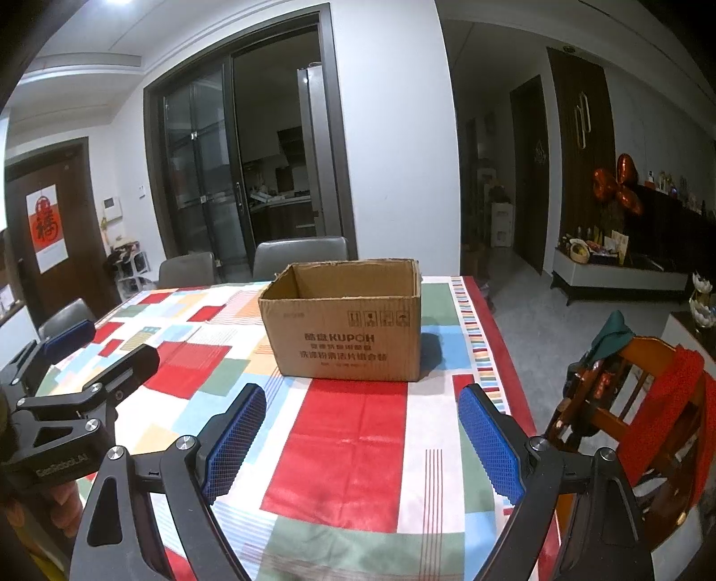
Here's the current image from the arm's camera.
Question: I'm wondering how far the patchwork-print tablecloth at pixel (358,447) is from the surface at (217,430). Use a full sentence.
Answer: From the surface at (217,430) to the patchwork-print tablecloth at pixel (358,447) it is 281 mm.

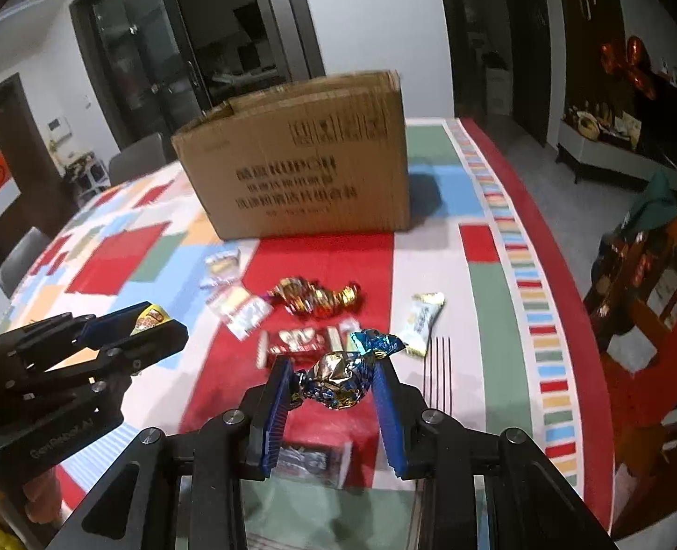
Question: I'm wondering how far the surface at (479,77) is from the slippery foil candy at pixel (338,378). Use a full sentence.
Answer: From the slippery foil candy at pixel (338,378) to the surface at (479,77) it is 3679 mm.

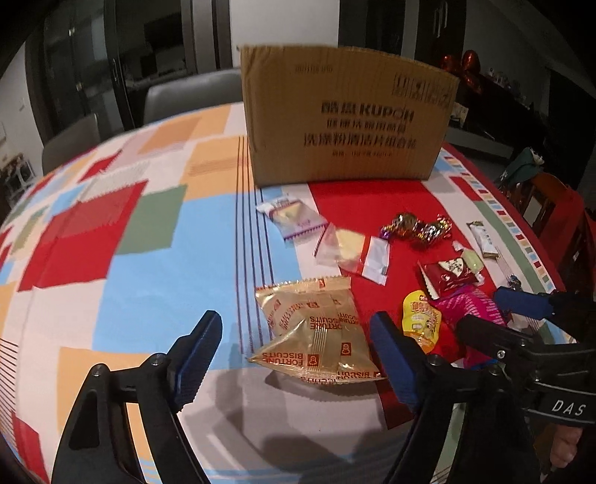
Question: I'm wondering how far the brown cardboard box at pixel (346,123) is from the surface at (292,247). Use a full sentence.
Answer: From the surface at (292,247) to the brown cardboard box at pixel (346,123) it is 132 mm.

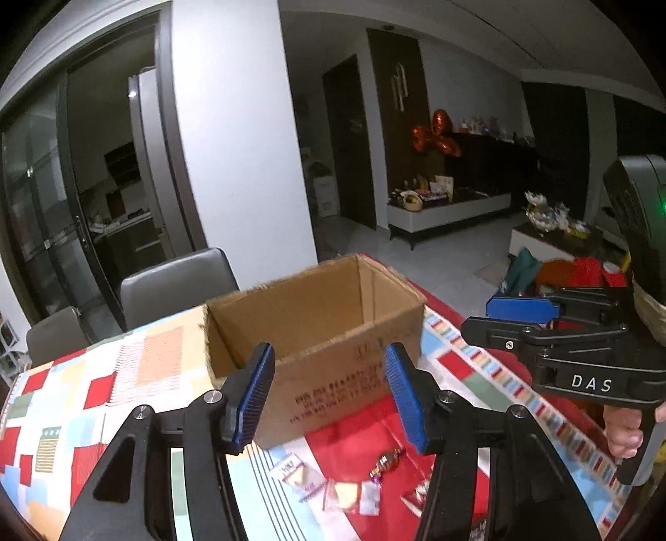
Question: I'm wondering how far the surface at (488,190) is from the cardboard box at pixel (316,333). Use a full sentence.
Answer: From the cardboard box at pixel (316,333) to the surface at (488,190) it is 3382 mm.

